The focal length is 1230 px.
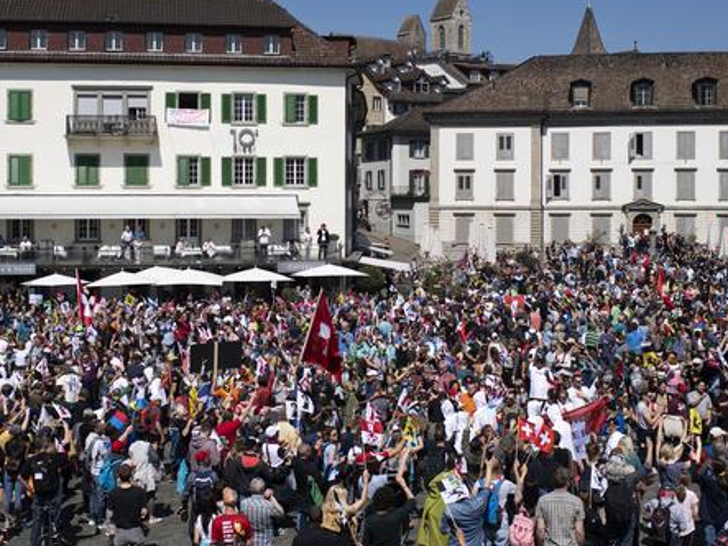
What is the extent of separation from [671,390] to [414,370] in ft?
16.9

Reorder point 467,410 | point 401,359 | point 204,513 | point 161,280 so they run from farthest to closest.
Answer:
point 161,280 → point 401,359 → point 467,410 → point 204,513

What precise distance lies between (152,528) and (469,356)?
972 centimetres

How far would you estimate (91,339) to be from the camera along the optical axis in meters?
28.6

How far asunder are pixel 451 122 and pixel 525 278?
77.3 feet

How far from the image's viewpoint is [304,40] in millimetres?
51640

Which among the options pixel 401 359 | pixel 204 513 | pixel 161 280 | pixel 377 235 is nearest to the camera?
pixel 204 513

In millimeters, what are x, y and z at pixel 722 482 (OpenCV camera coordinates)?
(3884, 2272, 13375)

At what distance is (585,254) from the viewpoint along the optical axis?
155 feet

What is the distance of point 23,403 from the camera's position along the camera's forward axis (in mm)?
19041

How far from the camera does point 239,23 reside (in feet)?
165

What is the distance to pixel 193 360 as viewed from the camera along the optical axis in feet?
72.3

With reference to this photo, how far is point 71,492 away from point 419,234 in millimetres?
51601

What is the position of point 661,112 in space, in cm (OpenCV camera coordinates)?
(1485, -800, 6153)

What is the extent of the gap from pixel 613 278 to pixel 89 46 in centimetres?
2344

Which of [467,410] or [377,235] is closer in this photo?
[467,410]

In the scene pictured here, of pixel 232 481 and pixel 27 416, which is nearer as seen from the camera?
pixel 232 481

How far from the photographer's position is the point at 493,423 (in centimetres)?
1729

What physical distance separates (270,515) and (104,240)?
124ft

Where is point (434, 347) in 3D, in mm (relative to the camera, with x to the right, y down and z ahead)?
(1559, 1650, 27110)

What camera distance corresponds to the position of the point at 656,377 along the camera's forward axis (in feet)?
69.0

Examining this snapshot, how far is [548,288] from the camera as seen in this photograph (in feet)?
123

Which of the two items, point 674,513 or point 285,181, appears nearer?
point 674,513
